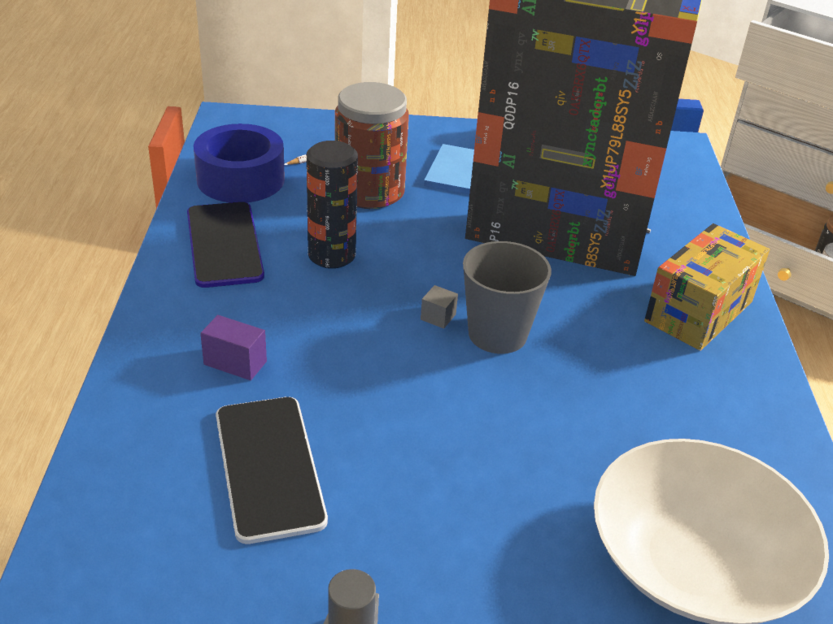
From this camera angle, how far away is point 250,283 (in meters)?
1.06

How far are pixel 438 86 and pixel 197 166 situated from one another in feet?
6.98

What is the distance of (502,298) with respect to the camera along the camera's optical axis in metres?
0.94

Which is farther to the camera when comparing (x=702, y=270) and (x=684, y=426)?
(x=702, y=270)

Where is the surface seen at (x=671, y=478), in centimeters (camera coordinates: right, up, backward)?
(21.8, -14.2, -85.2)

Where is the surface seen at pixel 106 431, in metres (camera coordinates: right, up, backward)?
(-0.276, -0.106, -0.887)

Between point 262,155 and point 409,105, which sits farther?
point 409,105

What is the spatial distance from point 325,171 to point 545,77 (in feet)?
0.79

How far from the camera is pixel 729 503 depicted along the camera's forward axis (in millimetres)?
843

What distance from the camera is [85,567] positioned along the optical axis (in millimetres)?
774

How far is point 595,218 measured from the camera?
1.08 m

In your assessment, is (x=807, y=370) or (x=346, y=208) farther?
(x=807, y=370)

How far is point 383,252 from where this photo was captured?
1123mm

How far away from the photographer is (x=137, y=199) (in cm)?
260.7

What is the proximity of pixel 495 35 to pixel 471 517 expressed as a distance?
1.565ft

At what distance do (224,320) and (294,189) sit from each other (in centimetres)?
30.9

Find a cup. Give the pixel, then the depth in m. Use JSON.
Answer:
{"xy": [502, 309], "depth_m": 0.951}

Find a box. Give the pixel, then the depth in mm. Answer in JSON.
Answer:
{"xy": [705, 285], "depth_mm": 985}

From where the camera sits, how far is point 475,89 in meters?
3.21
